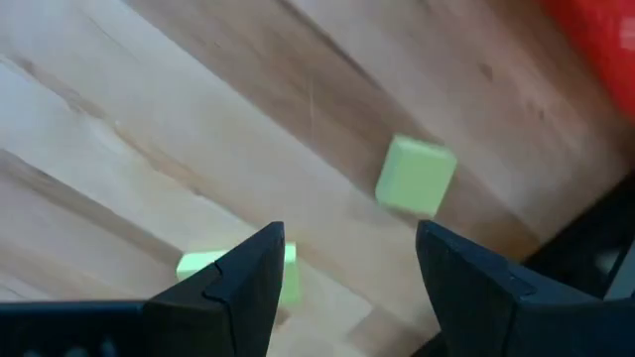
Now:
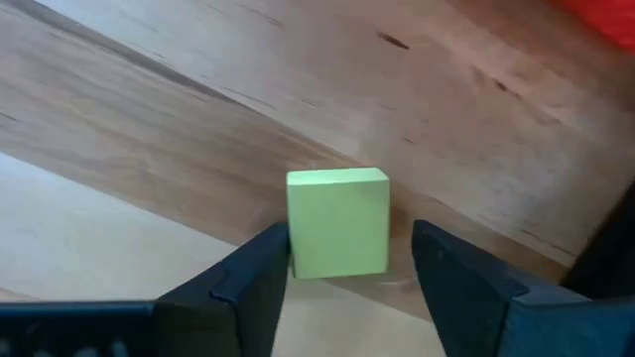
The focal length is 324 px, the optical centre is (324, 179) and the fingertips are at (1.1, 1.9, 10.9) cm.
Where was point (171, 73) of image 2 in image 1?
[342, 53]
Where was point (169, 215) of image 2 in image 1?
[313, 149]
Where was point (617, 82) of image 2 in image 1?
[613, 129]
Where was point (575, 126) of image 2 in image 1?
[578, 151]
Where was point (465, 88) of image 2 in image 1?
[520, 112]
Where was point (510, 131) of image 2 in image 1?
[537, 145]
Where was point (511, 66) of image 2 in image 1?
[553, 105]
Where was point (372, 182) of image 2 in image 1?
[446, 161]
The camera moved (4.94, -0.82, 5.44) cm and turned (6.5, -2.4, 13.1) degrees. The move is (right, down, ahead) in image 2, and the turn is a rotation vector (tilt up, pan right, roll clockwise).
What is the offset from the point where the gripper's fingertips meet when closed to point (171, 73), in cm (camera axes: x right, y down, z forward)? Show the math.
In image 1: (342, 53)
Lens distortion: small
With the camera's turn undone = (342, 53) rotated by (-6.5, 2.4, -13.1) degrees = (331, 91)
Parallax in x = 331 - 171 = 160 px
Pixels from centre = 331 - 324 = 7 px
Depth = (focal length · move right - pixels from centre · move ahead) / parallax = (324 · 4.94 - 7 · 5.44) / 160 = (1600.56 - 38.08) / 160 = 1562.48 / 160 = 9.8 cm
Right of the camera = (x - centre x) · depth / focal length = (171 - 324) · 9.8 / 324 = -4.6 cm
Down from the camera = (y - centre y) · depth / focal length = (73 - 179) · 9.8 / 324 = -3.2 cm
Offset = (right, down, depth) - fingertips = (-4.6, -3.2, 9.8) - (1.1, 1.9, 10.9) = (-5.7, -5.1, -1.1) cm
Between the fingers? no
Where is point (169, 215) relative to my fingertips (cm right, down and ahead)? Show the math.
In image 1: (313, 149)
Lens distortion: small
With the camera's turn undone = (313, 149) rotated by (-6.5, 2.4, -13.1) degrees = (324, 187)
Parallax in x = 324 - 169 = 155 px
Pixels from centre = 324 - 324 = 0 px
Depth = (focal length · move right - pixels from centre · move ahead) / parallax = (324 · 4.94 - 0 · 5.44) / 155 = (1600.56 - 0) / 155 = 1600.56 / 155 = 10.3 cm
Right of the camera = (x - centre x) · depth / focal length = (169 - 324) · 10.3 / 324 = -4.9 cm
Down from the camera = (y - centre y) · depth / focal length = (215 - 179) · 10.3 / 324 = 1.1 cm
Offset = (right, down, depth) - fingertips = (-4.9, 1.1, 10.3) - (1.1, 1.9, 10.9) = (-6.0, -0.8, -0.6) cm
Between the fingers? no
